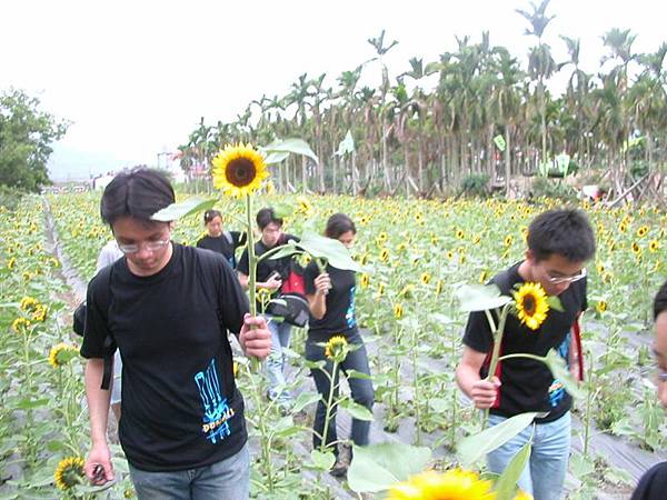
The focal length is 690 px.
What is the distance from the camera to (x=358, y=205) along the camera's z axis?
16.9 meters

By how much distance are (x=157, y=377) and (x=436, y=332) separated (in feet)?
10.0

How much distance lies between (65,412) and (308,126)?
38.5 metres

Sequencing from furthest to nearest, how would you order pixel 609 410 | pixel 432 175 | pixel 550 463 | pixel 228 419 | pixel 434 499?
pixel 432 175
pixel 609 410
pixel 550 463
pixel 228 419
pixel 434 499

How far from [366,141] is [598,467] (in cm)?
3478

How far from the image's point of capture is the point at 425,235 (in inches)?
346

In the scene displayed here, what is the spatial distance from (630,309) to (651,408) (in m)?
2.26

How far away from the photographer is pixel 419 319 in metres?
4.66

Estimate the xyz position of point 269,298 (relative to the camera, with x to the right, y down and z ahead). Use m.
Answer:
(-0.34, 0.26, 3.70)

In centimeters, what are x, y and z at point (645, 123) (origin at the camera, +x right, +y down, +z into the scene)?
(930, -376, 2072)

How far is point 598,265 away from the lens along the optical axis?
494cm

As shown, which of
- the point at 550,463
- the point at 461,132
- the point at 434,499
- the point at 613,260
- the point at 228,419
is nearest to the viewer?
the point at 434,499

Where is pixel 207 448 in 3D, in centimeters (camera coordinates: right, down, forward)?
(-30, 47, 163)

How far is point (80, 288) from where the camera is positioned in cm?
857

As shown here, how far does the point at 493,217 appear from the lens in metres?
11.0

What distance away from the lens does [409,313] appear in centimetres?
379

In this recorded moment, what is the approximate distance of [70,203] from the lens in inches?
893

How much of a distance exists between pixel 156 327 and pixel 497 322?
2.96 ft

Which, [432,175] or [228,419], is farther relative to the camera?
[432,175]

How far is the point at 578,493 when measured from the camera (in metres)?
2.43

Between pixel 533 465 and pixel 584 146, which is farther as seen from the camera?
pixel 584 146

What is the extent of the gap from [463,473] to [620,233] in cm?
742

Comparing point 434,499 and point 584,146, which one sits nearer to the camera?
point 434,499
